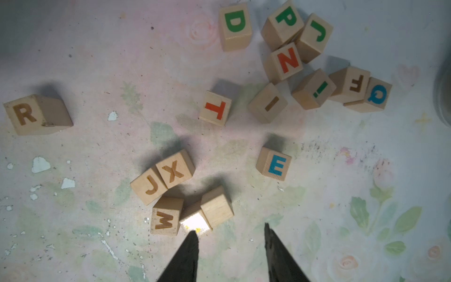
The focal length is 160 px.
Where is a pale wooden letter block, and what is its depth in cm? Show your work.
Location: (166, 209)
Opposite edges: (151, 214), (179, 217)
Span in pixels = √((179 - 151)² + (217 - 214)²) = 28 px
Physical span ≈ 3.1 cm
Distance from the camera = focal length · physical span / span in pixels = 160 · 3.1 / 28 = 17.7 cm
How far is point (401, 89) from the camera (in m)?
0.22
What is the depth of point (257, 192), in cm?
21.6
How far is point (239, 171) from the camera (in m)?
0.21
